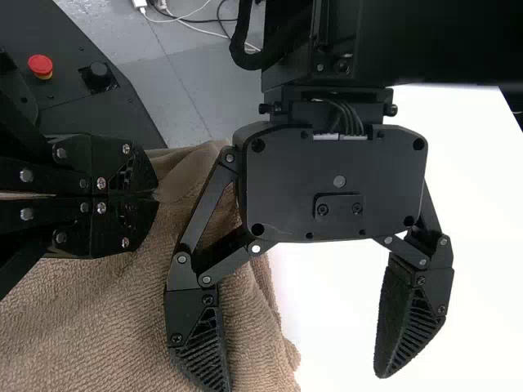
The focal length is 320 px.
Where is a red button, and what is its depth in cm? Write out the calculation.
Position in the image: (41, 65)
Edges: (40, 54), (40, 78)
Size in pixels = 78 − 54 = 24 px
True size ≈ 4.7 cm
Depth = focal length × true size / size in pixels = 320 × 4.7 / 24 = 62.7 cm
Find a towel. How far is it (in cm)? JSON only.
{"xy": [245, 327], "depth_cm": 17.9}
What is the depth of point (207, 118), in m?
1.184
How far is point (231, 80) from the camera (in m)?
1.257
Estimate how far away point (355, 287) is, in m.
0.317
